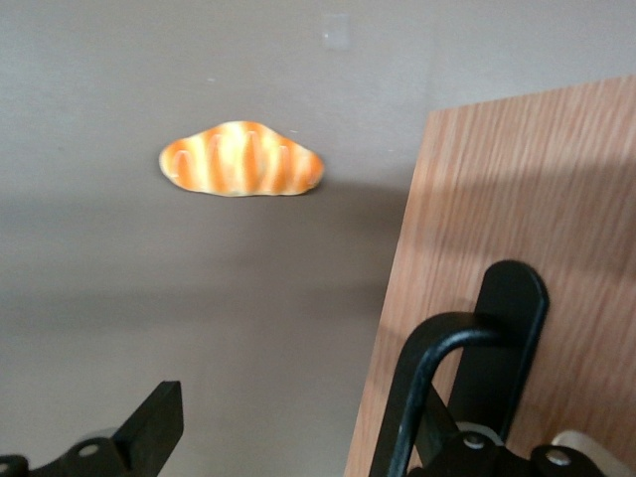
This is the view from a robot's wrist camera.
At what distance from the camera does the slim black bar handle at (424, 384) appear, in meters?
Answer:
0.126 meters
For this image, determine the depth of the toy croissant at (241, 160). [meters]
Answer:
0.311 meters
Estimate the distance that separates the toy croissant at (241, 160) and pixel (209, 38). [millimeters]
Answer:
107 millimeters
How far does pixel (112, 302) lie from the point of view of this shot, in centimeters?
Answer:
35.2 centimeters
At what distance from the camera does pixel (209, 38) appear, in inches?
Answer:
12.5 inches
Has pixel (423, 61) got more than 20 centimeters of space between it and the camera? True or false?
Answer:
true
